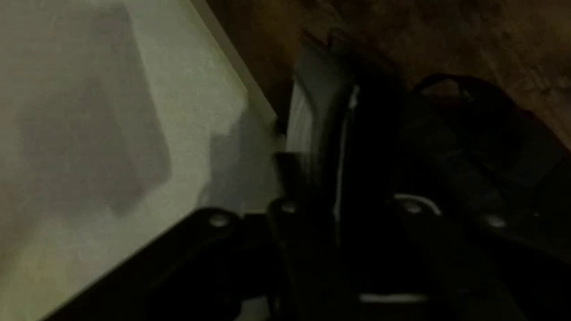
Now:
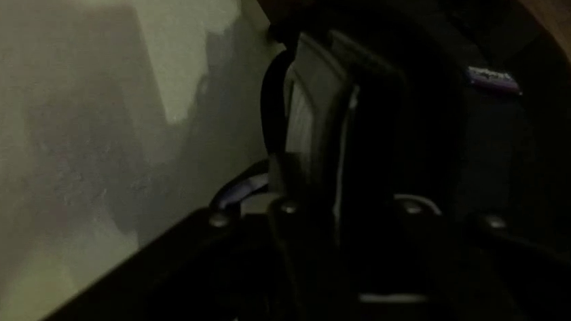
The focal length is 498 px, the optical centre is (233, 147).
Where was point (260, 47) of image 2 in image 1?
[268, 141]
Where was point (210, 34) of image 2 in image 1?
[214, 137]
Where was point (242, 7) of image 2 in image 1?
[249, 98]
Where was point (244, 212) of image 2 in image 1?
on the gripper
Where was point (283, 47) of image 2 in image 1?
hidden
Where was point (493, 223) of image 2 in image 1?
on the gripper
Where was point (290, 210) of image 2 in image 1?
on the gripper
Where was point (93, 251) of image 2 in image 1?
out of view
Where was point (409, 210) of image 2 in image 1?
on the gripper
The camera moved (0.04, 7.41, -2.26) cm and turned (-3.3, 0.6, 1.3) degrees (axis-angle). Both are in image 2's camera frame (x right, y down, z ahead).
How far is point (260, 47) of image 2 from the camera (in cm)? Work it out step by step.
Same point in image 1: (268, 141)
Lens distortion: small
Corrected for the turn = (268, 141) rotated by (3.3, -0.6, -1.3) degrees = (262, 112)
Disparity in y = 112 - 47 = 65 px
Pixels from centre = 112 - 147 = -35 px
Depth = (focal length * move down - pixels from centre * move ahead) / disparity = (498 * 7.41 - (-35) * (-2.26)) / 65 = (3690.18 - 79.1) / 65 = 3611.08 / 65 = 55.6 cm
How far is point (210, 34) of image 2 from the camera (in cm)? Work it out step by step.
Same point in image 1: (214, 137)
Lens distortion: small
Corrected for the turn = (214, 137) rotated by (3.3, -0.6, -1.3) degrees = (208, 109)
Disparity in y = 109 - 34 = 75 px
Pixels from centre = 109 - 147 = -38 px
Depth = (focal length * move down - pixels from centre * move ahead) / disparity = (498 * 7.41 - (-38) * (-2.26)) / 75 = (3690.18 - 85.88) / 75 = 3604.3 / 75 = 48.1 cm
